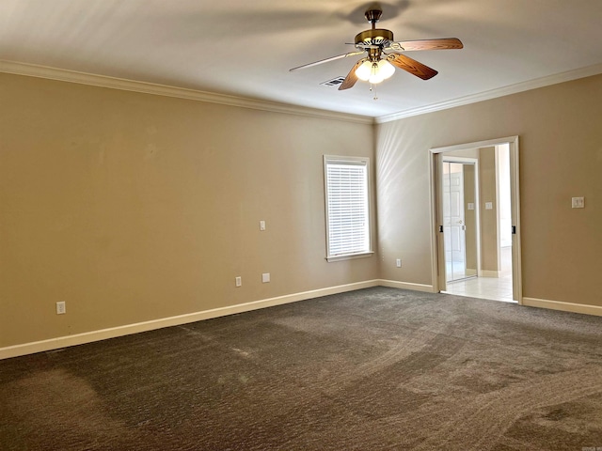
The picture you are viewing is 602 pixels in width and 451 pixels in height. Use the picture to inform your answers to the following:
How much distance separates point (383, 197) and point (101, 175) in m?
4.16

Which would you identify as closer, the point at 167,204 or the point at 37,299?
the point at 37,299

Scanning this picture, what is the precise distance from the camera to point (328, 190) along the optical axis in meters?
6.52

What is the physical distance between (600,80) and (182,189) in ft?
15.4

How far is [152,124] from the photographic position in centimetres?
491

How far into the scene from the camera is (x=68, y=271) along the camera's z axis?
4371mm

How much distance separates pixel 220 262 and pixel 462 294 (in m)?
3.40

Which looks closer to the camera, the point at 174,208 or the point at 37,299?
the point at 37,299

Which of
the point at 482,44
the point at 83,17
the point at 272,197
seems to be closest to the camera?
the point at 83,17

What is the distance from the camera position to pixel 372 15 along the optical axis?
3229 millimetres

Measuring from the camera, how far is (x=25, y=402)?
121 inches

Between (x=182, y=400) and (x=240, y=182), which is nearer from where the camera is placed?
(x=182, y=400)

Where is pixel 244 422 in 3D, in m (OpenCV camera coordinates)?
(-0.34, 1.19, 2.67)

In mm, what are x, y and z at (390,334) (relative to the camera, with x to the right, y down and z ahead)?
(886, 1081, 4371)

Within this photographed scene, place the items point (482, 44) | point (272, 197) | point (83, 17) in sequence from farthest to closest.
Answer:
point (272, 197) → point (482, 44) → point (83, 17)

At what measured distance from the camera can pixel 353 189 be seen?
6.86 m

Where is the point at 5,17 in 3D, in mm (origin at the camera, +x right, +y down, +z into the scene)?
(-2102, -1480, 3148)

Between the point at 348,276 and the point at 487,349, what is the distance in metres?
3.04

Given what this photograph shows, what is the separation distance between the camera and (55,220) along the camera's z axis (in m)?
4.30

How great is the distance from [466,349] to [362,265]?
3.14 meters

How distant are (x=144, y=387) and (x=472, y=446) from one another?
227 cm

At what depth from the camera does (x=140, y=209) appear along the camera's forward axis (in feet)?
15.8

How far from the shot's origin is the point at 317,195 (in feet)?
20.9
